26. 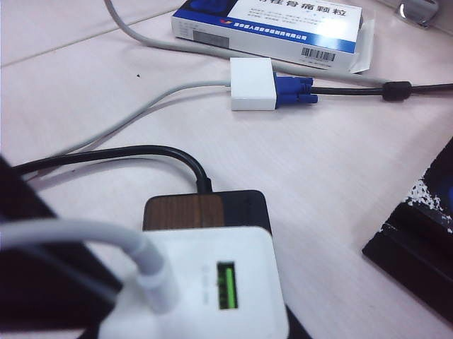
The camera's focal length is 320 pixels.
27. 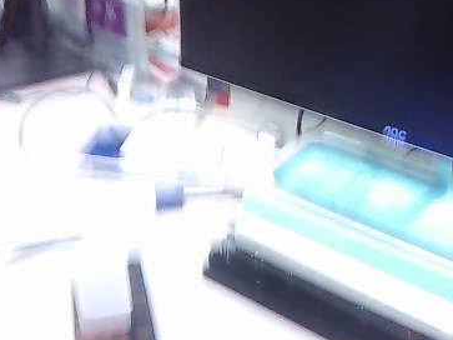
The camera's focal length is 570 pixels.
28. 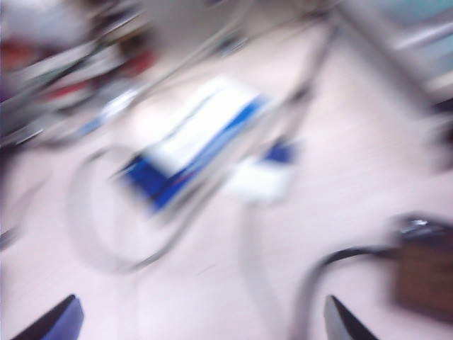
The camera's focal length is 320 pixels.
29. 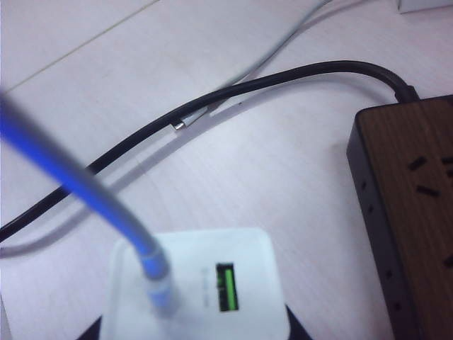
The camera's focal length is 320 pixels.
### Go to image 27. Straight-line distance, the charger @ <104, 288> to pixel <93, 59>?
725 mm.

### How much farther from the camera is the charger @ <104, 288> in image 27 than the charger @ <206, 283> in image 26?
423 mm.

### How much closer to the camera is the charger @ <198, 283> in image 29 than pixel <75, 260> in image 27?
597 mm.

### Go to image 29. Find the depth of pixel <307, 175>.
185 mm.

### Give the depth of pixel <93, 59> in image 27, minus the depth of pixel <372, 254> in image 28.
886 mm.

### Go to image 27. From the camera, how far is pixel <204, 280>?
644 mm.

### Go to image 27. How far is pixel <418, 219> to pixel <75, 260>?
391 mm.

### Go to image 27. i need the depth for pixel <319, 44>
540 mm.

